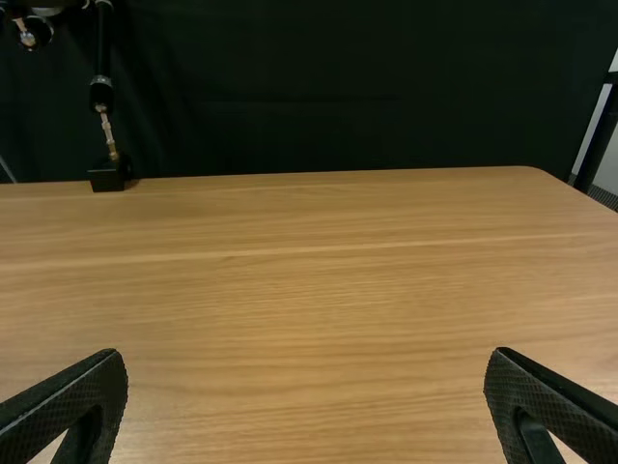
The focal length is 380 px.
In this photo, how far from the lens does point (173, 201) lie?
53.0cm

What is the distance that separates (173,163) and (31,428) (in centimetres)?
67.8

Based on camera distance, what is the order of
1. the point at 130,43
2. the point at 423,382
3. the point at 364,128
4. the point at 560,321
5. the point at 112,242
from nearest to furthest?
the point at 423,382, the point at 560,321, the point at 112,242, the point at 130,43, the point at 364,128

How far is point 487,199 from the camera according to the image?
538 millimetres

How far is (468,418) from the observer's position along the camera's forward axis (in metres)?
0.248

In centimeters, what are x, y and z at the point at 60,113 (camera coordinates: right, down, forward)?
(-41.3, -20.5, 63.2)

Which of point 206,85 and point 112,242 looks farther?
point 206,85

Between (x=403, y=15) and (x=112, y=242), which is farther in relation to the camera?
(x=403, y=15)

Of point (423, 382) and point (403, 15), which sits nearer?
point (423, 382)

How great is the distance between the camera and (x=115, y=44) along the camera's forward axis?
0.590m

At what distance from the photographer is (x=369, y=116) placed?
0.685 meters

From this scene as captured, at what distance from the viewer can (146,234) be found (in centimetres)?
45.2

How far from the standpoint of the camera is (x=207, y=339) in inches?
12.11

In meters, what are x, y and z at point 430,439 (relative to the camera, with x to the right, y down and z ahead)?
(0.081, 0.131, 0.236)

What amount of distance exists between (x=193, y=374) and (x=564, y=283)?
1.180 ft

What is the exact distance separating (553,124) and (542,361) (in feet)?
2.036

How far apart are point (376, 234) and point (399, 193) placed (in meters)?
0.129

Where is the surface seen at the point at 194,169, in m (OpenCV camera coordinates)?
(-0.203, -0.120, 0.703)

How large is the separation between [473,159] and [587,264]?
39.4 centimetres

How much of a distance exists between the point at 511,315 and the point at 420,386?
12.5 centimetres

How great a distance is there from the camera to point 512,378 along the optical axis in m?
0.082

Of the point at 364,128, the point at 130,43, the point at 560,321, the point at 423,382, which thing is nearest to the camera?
the point at 423,382

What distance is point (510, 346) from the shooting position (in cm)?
30.1
